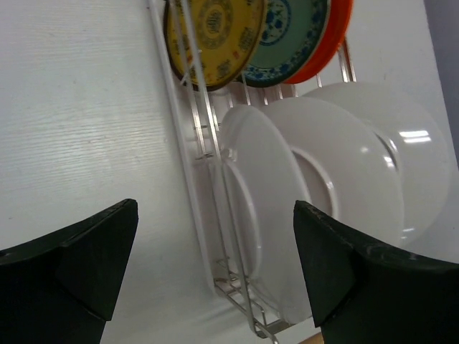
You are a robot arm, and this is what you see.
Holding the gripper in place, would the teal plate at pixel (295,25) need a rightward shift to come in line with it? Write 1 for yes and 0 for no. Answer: 0
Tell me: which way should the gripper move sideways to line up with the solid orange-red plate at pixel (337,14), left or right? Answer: right
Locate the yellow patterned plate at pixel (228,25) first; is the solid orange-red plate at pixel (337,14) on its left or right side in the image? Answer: right
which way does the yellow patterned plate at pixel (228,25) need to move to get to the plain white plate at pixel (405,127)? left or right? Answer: right
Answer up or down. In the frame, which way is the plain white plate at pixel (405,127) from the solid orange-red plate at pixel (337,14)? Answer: down
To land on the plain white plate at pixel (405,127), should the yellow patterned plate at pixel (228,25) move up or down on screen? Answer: down
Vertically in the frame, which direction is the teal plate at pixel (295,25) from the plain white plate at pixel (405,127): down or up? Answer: up
